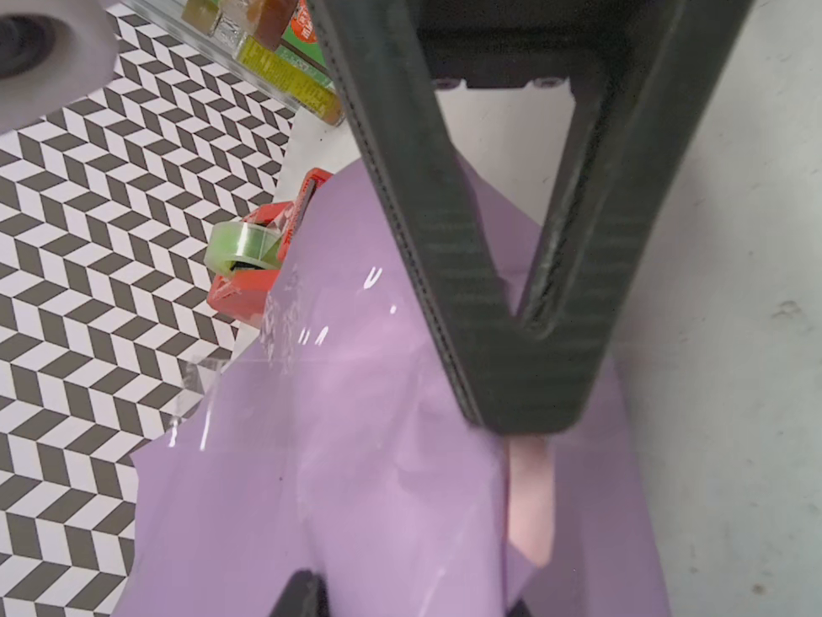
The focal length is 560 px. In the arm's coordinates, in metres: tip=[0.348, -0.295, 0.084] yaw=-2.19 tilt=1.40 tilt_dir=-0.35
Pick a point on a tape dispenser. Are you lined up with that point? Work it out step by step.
Tape dispenser: pixel (250, 256)
Where the gripper would land if it went straight down: (376, 590)
Offset right in the picture: about -0.141 m
Offset up in the picture: about 0.200 m
Picture right, in the arm's axes = (cos(yaw), sin(yaw)) = (cos(-2.19), sin(-2.19)) = (-0.580, -0.814)
Picture up, in the arm's axes = (-sin(yaw), cos(yaw)) = (0.814, -0.580)
Move = offset right * picture right + offset up * picture up = -0.141 * (-0.580, -0.814) + 0.200 * (0.814, -0.580) = (0.245, -0.001) m
Goal = tip + move = (0.348, -0.295) + (0.245, -0.001) = (0.593, -0.296) m
Length of the move = sqrt(0.245^2 + (-0.001)^2) = 0.245 m
Lined up (within 0.02 m)? 0.245 >= 0.02, so no
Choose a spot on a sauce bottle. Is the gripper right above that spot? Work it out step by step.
Sauce bottle: pixel (263, 12)
Where the gripper would land if it went straight down: (376, 590)
Offset right in the picture: about -0.102 m
Offset up in the picture: about 0.386 m
Picture right, in the arm's axes = (cos(yaw), sin(yaw)) = (cos(-2.19), sin(-2.19)) = (-0.580, -0.814)
Picture up, in the arm's axes = (-sin(yaw), cos(yaw)) = (0.814, -0.580)
Move = offset right * picture right + offset up * picture up = -0.102 * (-0.580, -0.814) + 0.386 * (0.814, -0.580) = (0.373, -0.141) m
Goal = tip + move = (0.348, -0.295) + (0.373, -0.141) = (0.721, -0.436) m
Length of the move = sqrt(0.373^2 + (-0.141)^2) = 0.399 m
Lined up (within 0.02 m)? 0.399 >= 0.02, so no
